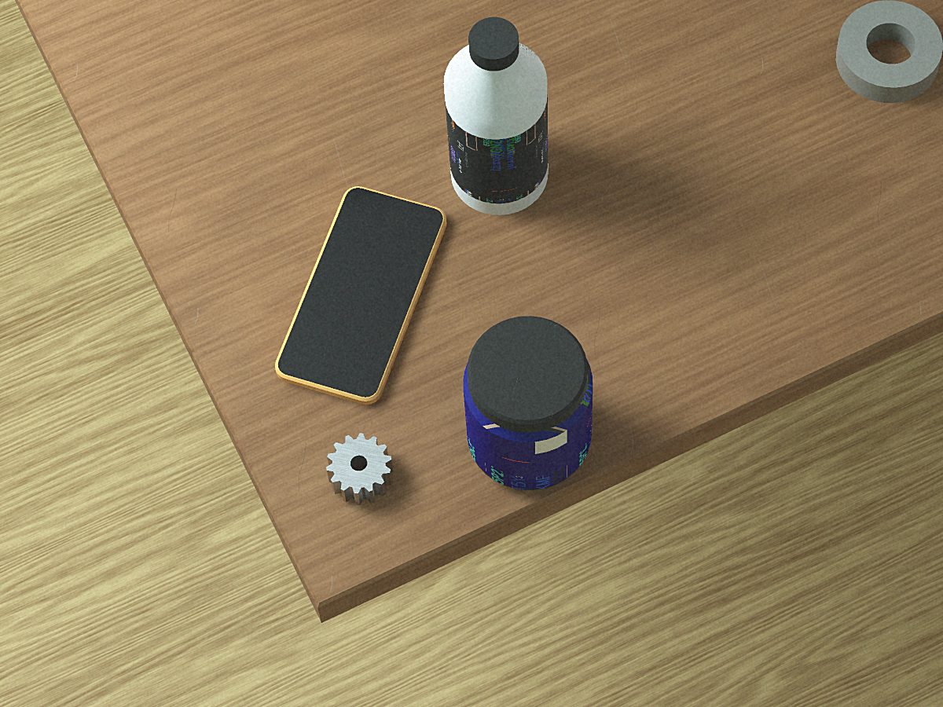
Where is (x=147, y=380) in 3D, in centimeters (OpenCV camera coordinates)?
(-30.6, 2.6, 238.2)

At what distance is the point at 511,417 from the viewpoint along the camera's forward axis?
1.46 metres

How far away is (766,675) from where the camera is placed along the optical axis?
223.4cm

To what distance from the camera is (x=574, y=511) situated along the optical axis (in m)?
2.31

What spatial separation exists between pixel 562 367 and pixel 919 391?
37.52 inches

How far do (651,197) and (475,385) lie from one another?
0.23 m

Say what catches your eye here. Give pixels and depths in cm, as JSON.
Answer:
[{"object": "gear", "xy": [355, 459], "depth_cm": 154.1}, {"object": "jar", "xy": [528, 403], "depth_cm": 146.1}]

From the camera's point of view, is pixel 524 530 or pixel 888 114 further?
pixel 524 530

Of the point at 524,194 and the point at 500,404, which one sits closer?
the point at 500,404

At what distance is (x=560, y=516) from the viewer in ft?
7.57

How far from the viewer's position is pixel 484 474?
1548mm

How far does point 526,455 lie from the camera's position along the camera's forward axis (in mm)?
1489

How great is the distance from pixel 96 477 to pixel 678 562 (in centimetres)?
54.3

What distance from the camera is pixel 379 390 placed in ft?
5.14

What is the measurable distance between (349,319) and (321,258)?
47 mm

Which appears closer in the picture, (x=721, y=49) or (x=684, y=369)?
(x=684, y=369)

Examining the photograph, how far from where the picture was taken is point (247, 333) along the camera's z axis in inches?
62.84

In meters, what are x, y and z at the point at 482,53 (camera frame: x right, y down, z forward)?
(0.007, -0.178, 1.495)
